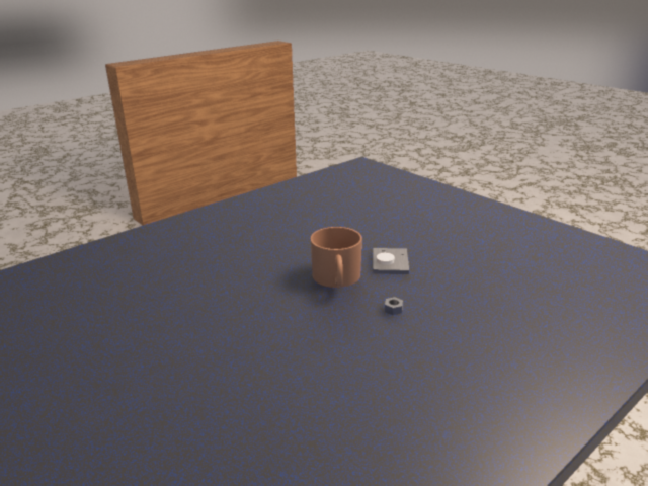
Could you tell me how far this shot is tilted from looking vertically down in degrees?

63 deg

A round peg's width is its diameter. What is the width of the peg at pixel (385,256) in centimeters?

3 centimeters

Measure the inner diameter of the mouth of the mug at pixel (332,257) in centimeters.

8 centimeters

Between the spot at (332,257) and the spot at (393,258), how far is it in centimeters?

13 centimeters

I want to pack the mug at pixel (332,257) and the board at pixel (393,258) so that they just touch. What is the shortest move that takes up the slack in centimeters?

2 centimeters

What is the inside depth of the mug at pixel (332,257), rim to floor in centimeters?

6 centimeters

